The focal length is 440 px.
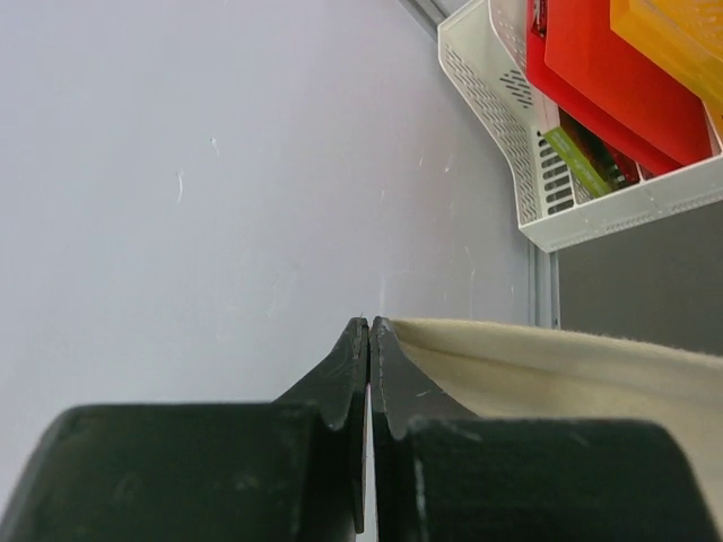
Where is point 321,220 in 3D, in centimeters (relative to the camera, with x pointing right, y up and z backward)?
(-4.6, 5.2, -44.7)

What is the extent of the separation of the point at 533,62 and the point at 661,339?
1.182ft

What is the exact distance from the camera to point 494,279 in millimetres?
664

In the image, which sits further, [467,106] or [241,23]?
[467,106]

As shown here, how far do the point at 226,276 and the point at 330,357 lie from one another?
0.278 m

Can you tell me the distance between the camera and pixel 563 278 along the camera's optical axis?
649mm

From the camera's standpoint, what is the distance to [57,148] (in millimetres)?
292

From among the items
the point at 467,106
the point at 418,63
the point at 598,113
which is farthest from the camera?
the point at 467,106

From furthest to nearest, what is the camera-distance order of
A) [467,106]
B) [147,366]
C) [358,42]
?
[467,106] > [358,42] > [147,366]

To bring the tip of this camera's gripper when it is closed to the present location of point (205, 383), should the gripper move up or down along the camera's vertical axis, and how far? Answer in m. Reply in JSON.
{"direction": "down", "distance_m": 0.066}

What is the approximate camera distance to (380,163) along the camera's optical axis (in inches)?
20.70

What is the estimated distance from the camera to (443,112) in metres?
0.643

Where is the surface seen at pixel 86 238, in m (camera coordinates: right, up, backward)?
(-0.189, 0.022, -0.294)

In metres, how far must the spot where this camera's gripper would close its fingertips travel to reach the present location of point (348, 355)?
0.043

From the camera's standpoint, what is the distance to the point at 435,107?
2.069 ft

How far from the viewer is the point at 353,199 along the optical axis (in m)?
0.484

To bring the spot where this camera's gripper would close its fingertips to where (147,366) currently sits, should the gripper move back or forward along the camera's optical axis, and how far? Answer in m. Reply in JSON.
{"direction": "forward", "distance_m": 0.157}

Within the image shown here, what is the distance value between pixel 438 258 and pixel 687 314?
302 mm

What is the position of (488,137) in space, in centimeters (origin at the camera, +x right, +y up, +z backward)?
(20.0, 22.2, -72.6)

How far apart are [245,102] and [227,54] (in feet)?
0.147

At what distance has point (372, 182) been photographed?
0.510 m

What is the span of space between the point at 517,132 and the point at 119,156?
24.10 inches

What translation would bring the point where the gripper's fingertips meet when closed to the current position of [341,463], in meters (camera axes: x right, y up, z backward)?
(-0.004, -0.002, 0.100)

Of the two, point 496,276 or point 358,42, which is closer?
point 358,42

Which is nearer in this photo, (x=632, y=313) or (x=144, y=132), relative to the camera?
(x=144, y=132)

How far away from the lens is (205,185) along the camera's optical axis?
0.363m

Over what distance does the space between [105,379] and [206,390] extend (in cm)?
7.0
